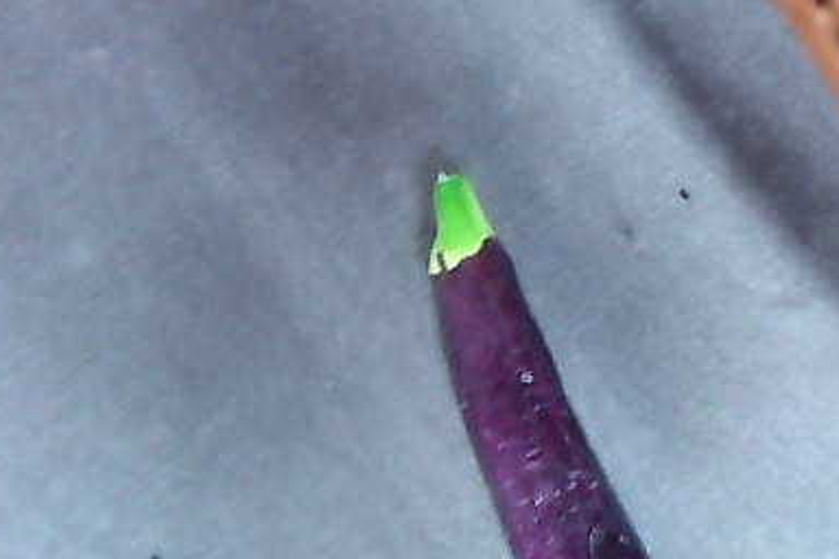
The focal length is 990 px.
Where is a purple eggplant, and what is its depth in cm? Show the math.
Pixel: (551, 468)
Edge pixels: (477, 459), (574, 415)
Size in pixels = √((574 − 477)² + (459 − 415)²) = 107 px
Real size ≈ 3.4 cm
Distance from the camera = focal length × real size ÷ size in pixels = 990 × 3.4 ÷ 107 = 31.5 cm
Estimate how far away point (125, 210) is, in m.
0.34
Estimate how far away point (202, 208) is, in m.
0.34
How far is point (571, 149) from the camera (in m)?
0.35
